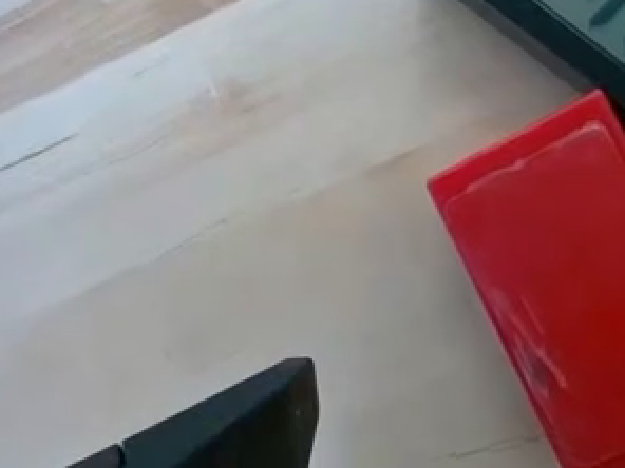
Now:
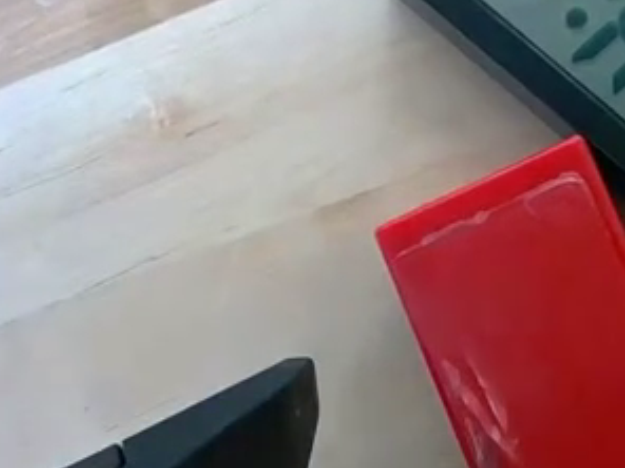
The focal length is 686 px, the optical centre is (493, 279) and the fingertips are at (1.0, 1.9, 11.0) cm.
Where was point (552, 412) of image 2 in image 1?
[587, 327]
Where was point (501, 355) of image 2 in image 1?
[541, 281]
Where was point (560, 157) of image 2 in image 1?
[584, 108]
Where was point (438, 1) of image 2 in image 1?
out of view
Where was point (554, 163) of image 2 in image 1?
[579, 114]
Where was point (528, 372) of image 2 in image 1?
[565, 294]
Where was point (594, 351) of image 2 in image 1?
[621, 272]
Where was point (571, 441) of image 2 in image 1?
[604, 350]
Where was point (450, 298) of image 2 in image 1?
[495, 235]
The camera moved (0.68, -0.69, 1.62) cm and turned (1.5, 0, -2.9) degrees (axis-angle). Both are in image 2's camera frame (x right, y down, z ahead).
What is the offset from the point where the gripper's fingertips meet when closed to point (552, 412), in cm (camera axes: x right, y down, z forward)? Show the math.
Same point in image 1: (587, 327)
Lens distortion: small
Without the rotation = (587, 327) rotated by (-1.5, 0, 2.9) degrees = (584, 350)
Disparity in y = 350 - 412 = -62 px
Pixels from centre = 350 - 279 = 71 px
Depth = (focal length × move down - pixels from centre × move ahead) / disparity = (686 × (-0.69) - 71 × 1.62) / (-62) = (-473.34 - 115.02) / (-62) = -588.36 / (-62) = 9.5 cm
Right of the camera = (x - centre x) × depth / focal length = (552 - 493) × 9.5 / 686 = 0.8 cm
Down from the camera = (y - centre y) × depth / focal length = (412 - 279) × 9.5 / 686 = 1.8 cm
Offset = (right, down, depth) - fingertips = (0.8, 1.8, 9.5) - (1.0, 1.9, 11.0) = (-0.2, -0.1, -1.5) cm
Between the fingers? yes
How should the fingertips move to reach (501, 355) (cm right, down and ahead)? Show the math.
Same point in image 1: (541, 281)
Lens distortion: small
Without the rotation = (541, 281) rotated by (-1.5, 0, 2.9) degrees = (540, 301)
Disparity in y = 301 - 355 = -54 px
Pixels from centre = 301 - 279 = 22 px
Depth = (focal length × move down - pixels from centre × move ahead) / disparity = (686 × (-0.69) - 22 × 1.62) / (-54) = (-473.34 - 35.64) / (-54) = -508.98 / (-54) = 9.4 cm
Right of the camera = (x - centre x) × depth / focal length = (501 - 493) × 9.4 / 686 = 0.1 cm
Down from the camera = (y - centre y) × depth / focal length = (355 - 279) × 9.4 / 686 = 1.0 cm
Offset = (right, down, depth) - fingertips = (0.1, 1.0, 9.4) - (1.0, 1.9, 11.0) = (-0.9, -0.9, -1.6) cm
Between the fingers? maybe
